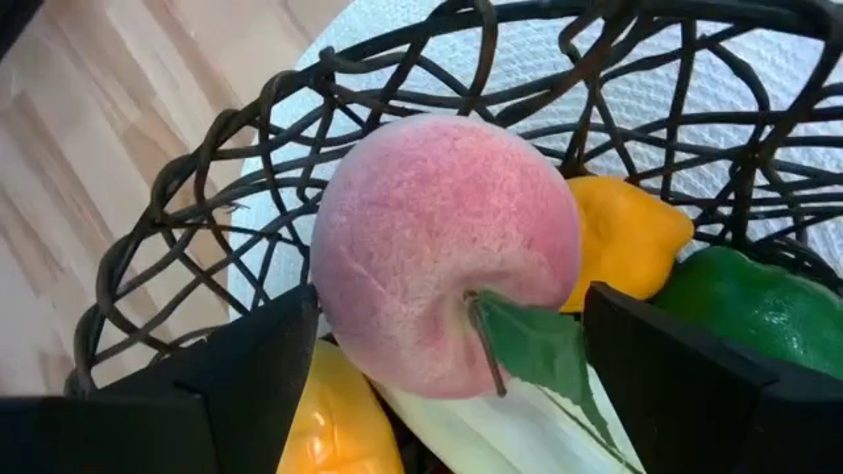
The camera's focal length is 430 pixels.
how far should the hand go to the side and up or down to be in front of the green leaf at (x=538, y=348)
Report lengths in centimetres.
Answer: 1.6 cm to the right / 0.2 cm down
